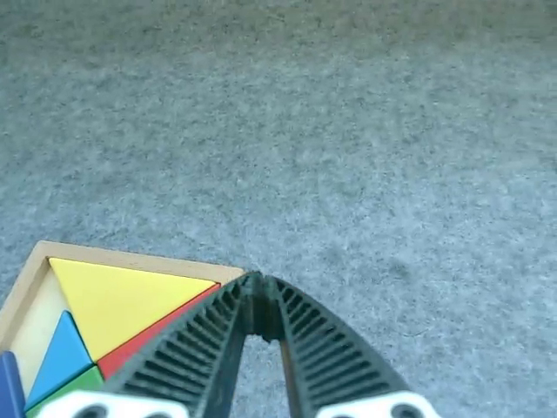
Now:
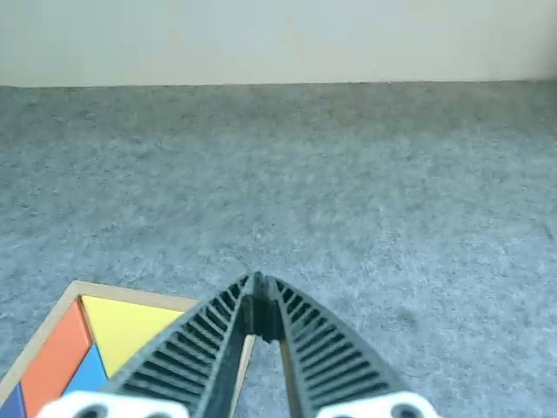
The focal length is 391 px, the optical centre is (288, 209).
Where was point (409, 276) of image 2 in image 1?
[403, 222]
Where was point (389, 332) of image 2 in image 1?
[380, 286]
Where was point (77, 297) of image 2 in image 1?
[44, 259]
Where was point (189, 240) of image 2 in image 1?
[162, 188]
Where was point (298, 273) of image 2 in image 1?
[283, 223]
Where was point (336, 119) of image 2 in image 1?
[325, 30]
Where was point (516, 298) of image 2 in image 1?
[515, 244]
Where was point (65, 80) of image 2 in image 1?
out of view
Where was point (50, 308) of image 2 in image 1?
[19, 271]
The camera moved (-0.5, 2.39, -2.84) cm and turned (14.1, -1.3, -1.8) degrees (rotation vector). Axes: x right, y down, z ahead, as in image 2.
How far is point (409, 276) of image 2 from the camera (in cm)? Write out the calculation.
Match in image 1: (403, 222)
Lens distortion: small
Corrected for the turn = (403, 222) rotated by (-14.1, 1.3, 1.8) degrees = (416, 326)
Parallax in y = 326 - 276 = 50 px
Pixels from centre = 326 - 209 = 117 px
Depth = (focal length * move down - pixels from centre * move ahead) / parallax = (391 * 2.39 - 117 * (-2.84)) / 50 = (934.49 - (-332.28)) / 50 = 1266.77 / 50 = 25.3 cm
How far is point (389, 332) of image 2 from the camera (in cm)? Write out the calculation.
Match in image 1: (380, 286)
Lens distortion: small
Corrected for the turn = (380, 286) rotated by (-14.1, 1.3, 1.8) degrees = (394, 398)
Parallax in y = 398 - 332 = 66 px
Pixels from centre = 398 - 209 = 189 px
Depth = (focal length * move down - pixels from centre * move ahead) / parallax = (391 * 2.39 - 189 * (-2.84)) / 66 = (934.49 - (-536.76)) / 66 = 1471.25 / 66 = 22.3 cm
